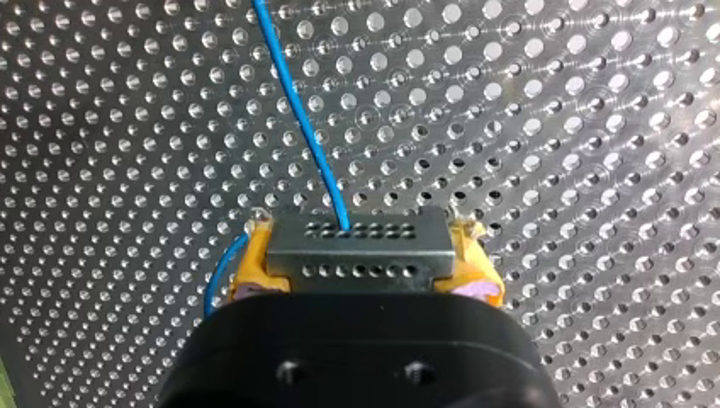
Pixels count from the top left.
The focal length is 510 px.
point column 432, row 238-to-point column 90, row 60 depth gap: 20.2 centimetres.
depth reading for point column 228, row 354: 7.6 centimetres.
the grey metal connector @ column 357, row 243 depth value: 11.6 centimetres.
camera-to-point column 31, row 150 distance: 36.3 centimetres.
straight-line distance the grey metal connector @ column 357, row 243 to point column 90, row 60: 28.3 centimetres.
distance camera to point column 625, row 206: 27.3 centimetres.
point column 241, row 199 to point column 228, row 354 straight line: 26.7 centimetres.
dist point column 432, row 238 to point column 625, row 206: 20.0 centimetres.
